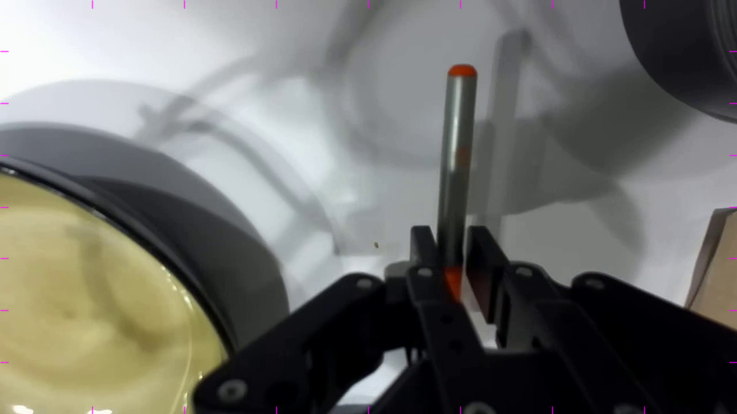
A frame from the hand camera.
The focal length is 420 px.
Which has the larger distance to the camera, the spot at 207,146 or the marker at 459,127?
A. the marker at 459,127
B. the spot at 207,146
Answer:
B.
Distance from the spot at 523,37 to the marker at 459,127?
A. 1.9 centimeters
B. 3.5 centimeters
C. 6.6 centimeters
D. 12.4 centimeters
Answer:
C.
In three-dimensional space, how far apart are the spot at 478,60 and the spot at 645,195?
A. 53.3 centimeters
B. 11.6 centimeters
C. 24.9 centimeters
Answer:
B.
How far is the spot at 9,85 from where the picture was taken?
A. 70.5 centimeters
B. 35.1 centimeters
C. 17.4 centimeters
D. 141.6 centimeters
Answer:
C.
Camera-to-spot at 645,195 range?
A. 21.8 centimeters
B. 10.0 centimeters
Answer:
A.
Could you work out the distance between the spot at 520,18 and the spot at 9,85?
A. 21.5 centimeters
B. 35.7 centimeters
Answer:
A.
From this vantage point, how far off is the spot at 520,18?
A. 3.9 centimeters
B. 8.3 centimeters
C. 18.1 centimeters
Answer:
C.
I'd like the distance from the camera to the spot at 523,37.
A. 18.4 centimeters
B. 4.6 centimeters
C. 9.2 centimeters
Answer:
A.
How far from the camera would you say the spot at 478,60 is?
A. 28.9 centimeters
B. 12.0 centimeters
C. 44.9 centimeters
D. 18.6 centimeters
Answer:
D.
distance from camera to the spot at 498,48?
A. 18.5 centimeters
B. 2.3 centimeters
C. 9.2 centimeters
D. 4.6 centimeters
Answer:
A.
